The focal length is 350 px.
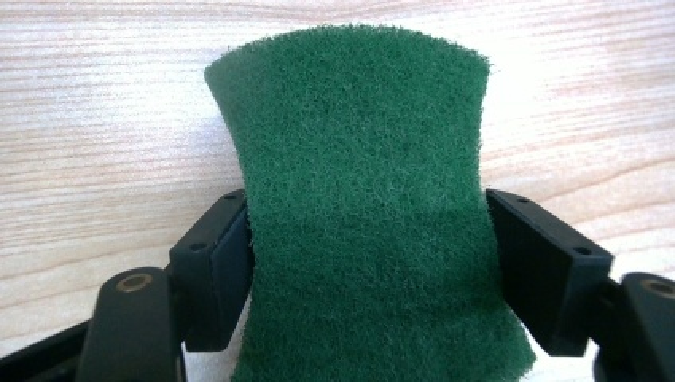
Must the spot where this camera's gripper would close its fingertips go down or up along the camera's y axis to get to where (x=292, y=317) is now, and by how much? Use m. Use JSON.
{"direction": "down", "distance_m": 0.018}

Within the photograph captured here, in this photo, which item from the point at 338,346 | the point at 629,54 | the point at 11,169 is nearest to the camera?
the point at 338,346

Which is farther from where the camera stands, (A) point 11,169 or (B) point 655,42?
(B) point 655,42

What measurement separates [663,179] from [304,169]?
0.141 metres

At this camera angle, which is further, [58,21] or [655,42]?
[655,42]

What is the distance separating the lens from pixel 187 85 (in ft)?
0.363

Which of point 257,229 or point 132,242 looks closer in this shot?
point 257,229

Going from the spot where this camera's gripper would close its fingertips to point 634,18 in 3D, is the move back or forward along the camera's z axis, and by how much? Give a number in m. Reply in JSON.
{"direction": "forward", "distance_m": 0.019}

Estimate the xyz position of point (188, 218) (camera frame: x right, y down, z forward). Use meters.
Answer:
(-0.046, 0.009, 0.107)

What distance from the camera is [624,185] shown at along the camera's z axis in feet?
0.414

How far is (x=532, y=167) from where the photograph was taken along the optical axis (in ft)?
0.401

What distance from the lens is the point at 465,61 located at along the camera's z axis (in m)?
0.077

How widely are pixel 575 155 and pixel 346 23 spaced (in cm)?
9.5

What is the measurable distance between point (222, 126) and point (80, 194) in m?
0.047

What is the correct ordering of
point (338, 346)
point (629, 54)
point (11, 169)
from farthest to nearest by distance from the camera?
point (629, 54)
point (11, 169)
point (338, 346)

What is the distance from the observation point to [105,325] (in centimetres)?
5.3

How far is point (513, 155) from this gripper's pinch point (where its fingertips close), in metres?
0.057

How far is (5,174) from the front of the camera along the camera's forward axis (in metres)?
0.102

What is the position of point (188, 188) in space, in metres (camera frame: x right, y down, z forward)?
(-0.047, -0.001, 0.108)

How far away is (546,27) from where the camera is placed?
0.128 metres

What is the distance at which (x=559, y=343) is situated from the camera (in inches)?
2.72

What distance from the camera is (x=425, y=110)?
2.91 inches

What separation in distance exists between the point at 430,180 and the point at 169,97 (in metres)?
0.086

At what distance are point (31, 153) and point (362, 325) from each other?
0.110 meters

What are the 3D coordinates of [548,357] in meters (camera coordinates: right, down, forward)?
(0.061, 0.048, 0.100)

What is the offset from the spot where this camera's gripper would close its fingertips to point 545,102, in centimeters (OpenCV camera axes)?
(6.6, -4.0, 1.2)

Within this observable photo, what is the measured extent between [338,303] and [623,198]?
12.0 cm
